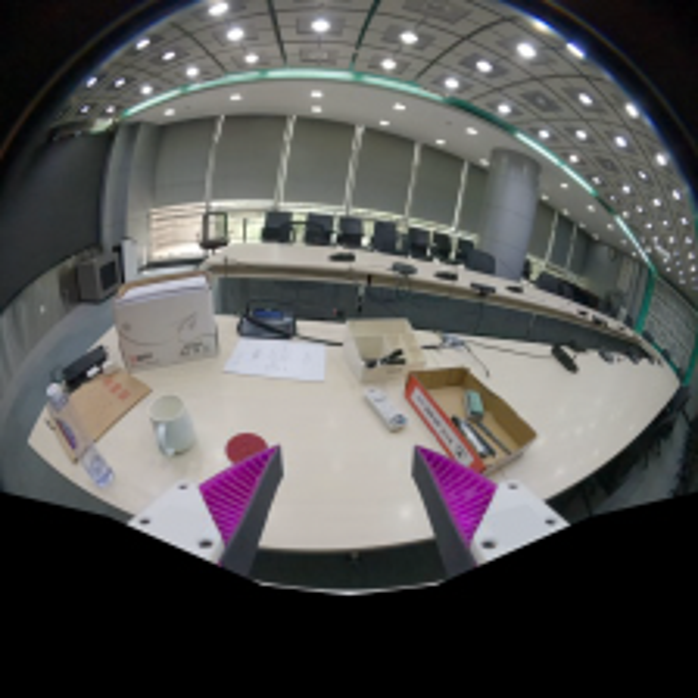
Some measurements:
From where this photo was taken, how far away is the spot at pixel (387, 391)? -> It's about 75.3 centimetres away.
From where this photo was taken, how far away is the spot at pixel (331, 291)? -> It's about 269.0 centimetres away.
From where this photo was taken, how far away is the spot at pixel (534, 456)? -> It's about 56.9 centimetres away.
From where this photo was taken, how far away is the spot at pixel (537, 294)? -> It's about 272.2 centimetres away.
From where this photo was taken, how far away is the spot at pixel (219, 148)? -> It's about 349.3 centimetres away.
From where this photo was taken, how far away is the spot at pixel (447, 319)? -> It's about 279.2 centimetres away.
